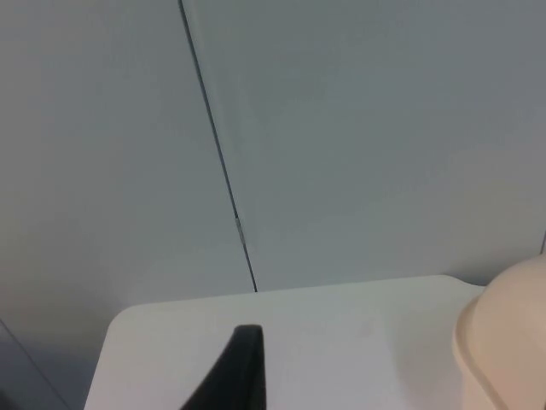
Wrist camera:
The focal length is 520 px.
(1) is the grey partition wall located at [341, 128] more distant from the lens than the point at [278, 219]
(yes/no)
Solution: no
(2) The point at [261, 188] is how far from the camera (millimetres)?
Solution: Approximately 628 mm.
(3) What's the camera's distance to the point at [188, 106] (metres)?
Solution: Somewhere near 0.549 m.
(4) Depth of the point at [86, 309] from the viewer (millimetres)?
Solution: 775 mm from the camera.
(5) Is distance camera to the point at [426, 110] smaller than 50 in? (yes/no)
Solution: yes
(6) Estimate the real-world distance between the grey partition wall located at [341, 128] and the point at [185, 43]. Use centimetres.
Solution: Roughly 18.7 cm in a straight line.
